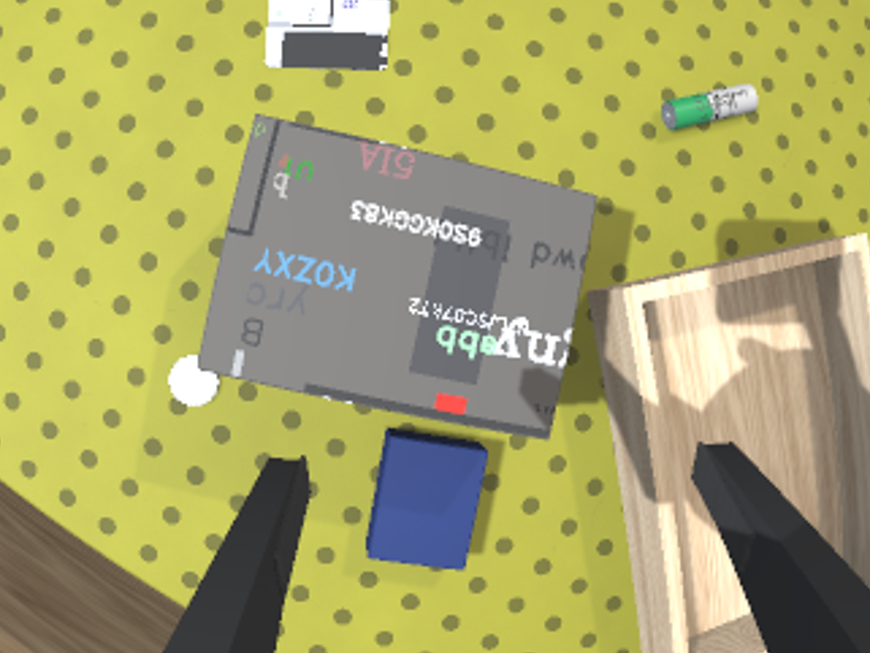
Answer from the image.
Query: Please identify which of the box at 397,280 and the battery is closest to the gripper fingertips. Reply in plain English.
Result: For the box at 397,280 versus the battery, the item nearer the tool tip is the box.
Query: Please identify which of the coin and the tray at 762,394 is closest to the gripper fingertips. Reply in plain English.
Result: For the coin versus the tray, the item nearer the tool tip is the coin.
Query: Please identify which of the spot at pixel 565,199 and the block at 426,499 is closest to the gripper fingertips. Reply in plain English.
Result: For the spot at pixel 565,199 versus the block at 426,499, the item nearer the tool tip is the spot at pixel 565,199.
